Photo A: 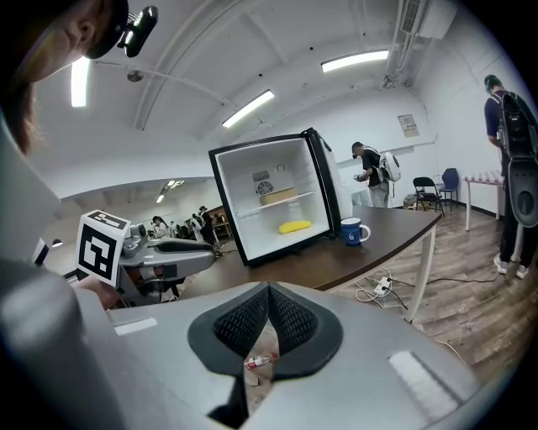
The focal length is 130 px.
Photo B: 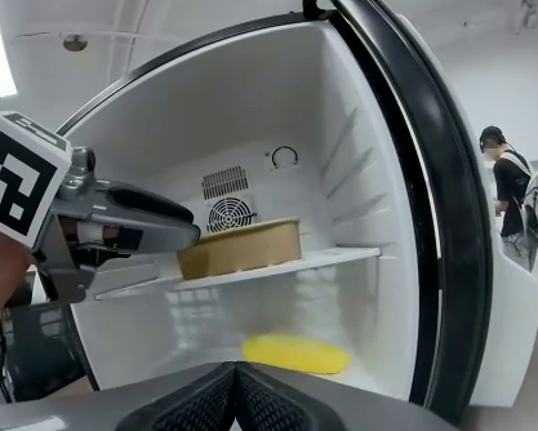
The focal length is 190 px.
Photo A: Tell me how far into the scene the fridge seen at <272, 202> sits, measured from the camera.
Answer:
55.6cm
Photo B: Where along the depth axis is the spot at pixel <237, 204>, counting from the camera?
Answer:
37.4cm
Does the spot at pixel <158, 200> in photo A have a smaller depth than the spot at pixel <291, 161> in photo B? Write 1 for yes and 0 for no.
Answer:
0
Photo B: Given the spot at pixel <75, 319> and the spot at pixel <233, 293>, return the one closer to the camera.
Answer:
the spot at pixel <75, 319>
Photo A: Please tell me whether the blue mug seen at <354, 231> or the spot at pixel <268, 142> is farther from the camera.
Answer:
the spot at pixel <268, 142>
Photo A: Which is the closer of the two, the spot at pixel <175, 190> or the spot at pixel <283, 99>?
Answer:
the spot at pixel <283, 99>
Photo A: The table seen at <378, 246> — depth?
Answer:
35.4cm
